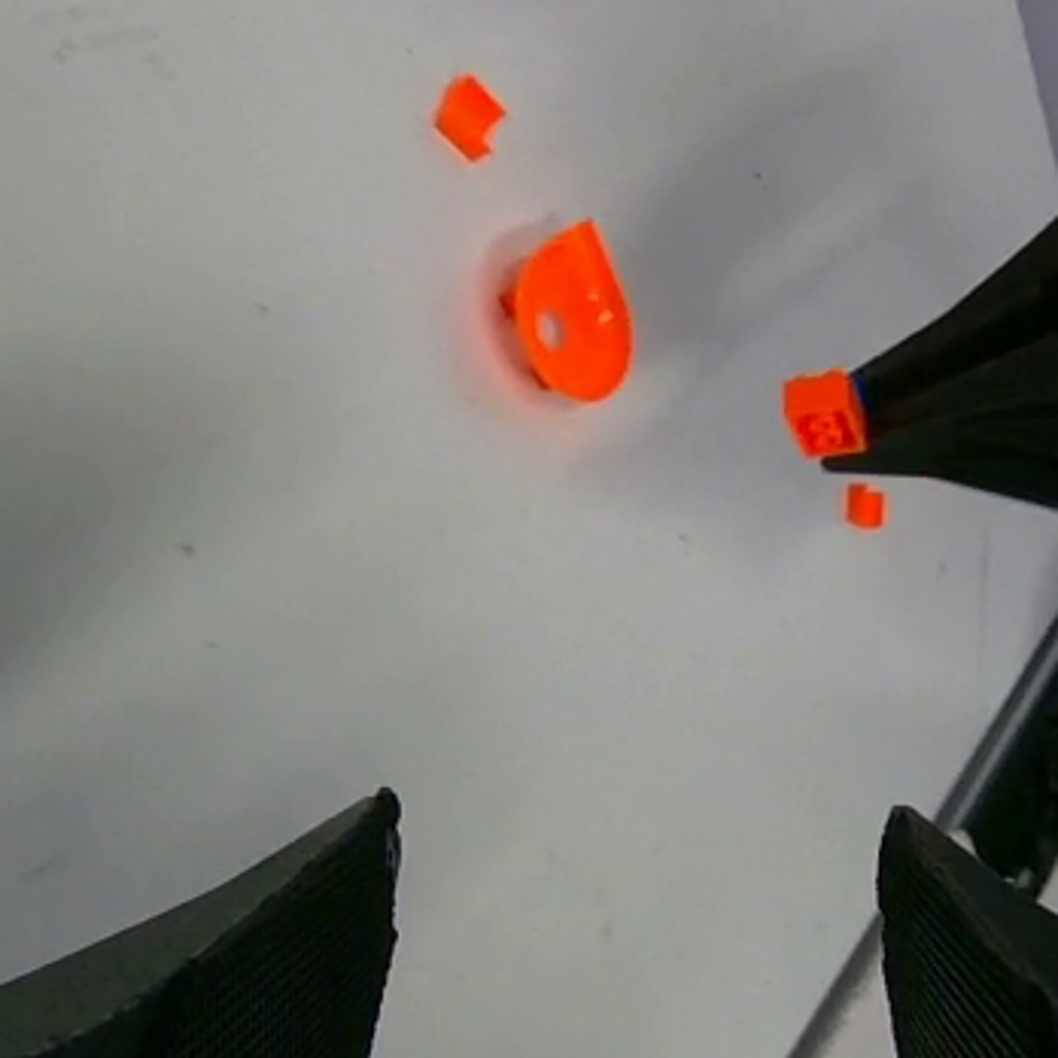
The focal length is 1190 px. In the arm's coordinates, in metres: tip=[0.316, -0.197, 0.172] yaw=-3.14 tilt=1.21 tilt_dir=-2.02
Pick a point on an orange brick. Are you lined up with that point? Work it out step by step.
Orange brick: at (825, 411)
Where the gripper would land if lowered vertically: (83, 813)
Offset right in the image: about 0.129 m
Offset up in the image: about 0.102 m
Image right, in the arm's axes = (cos(yaw), sin(yaw)) = (cos(-3.14), sin(-3.14)) = (-1.000, -0.002)
Image up, in the arm's axes = (-sin(yaw), cos(yaw)) = (0.002, -1.000)
Move = offset right * image right + offset up * image up = 0.129 * (-1.000, -0.002) + 0.102 * (0.002, -1.000) = (-0.129, -0.102) m
Target = tip + move = (0.316, -0.197) + (-0.129, -0.102) = (0.187, -0.299) m
Distance to move = sqrt((-0.129)^2 + (-0.102)^2) = 0.164 m
Lined up (within 0.02 m)? 0.164 >= 0.02, so no
